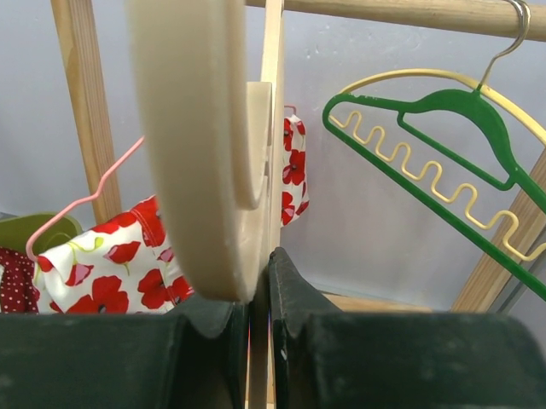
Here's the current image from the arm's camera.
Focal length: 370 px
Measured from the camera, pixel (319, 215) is 71.5 centimetres away.
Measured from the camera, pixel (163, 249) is 39.3 centimetres away.
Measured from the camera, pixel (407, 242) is 71.0 centimetres away.
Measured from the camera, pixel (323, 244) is 75.1 centimetres away.
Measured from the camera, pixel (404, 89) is 52.3 centimetres away.
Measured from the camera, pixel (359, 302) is 75.1 centimetres away.
